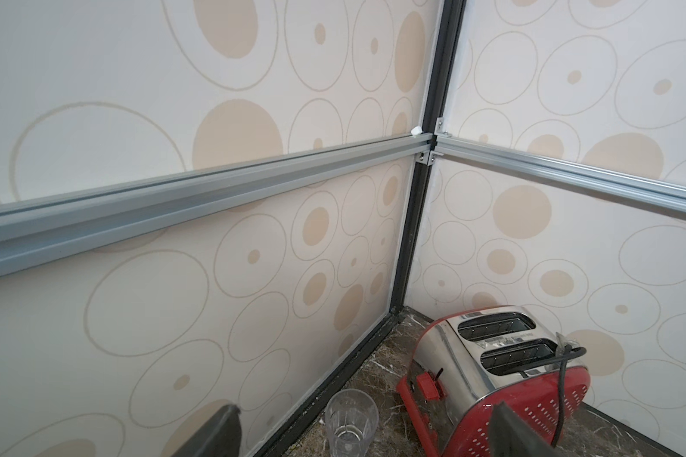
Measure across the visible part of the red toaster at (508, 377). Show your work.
Real size ≈ 28.6 cm
Opposite edges: (411, 418), (581, 347)
Size in pixels = sqrt((581 - 411)^2 + (418 - 347)^2) = 184 px
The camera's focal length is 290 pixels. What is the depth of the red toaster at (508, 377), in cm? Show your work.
Distance from the camera = focal length * real size / size in pixels = 290 * 28.6 / 184 = 45.1 cm
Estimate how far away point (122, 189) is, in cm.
21.7
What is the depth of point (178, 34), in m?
0.22
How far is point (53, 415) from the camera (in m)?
0.24
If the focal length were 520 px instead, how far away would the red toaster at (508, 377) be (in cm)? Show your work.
Distance from the camera = focal length * real size / size in pixels = 520 * 28.6 / 184 = 80.8 cm
